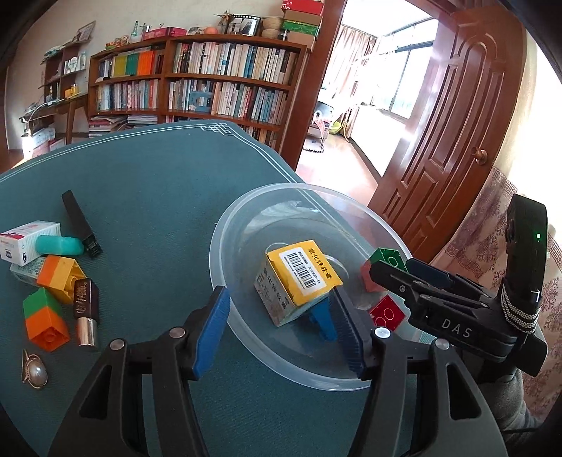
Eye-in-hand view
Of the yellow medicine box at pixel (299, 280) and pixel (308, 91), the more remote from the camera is pixel (308, 91).
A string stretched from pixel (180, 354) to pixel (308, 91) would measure 1.408 m.
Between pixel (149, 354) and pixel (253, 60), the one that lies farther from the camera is pixel (253, 60).
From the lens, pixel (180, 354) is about 0.065 m away.
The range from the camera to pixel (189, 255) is 0.193 m.
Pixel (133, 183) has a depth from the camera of 0.243 m.
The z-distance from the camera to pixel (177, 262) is 0.184 m.
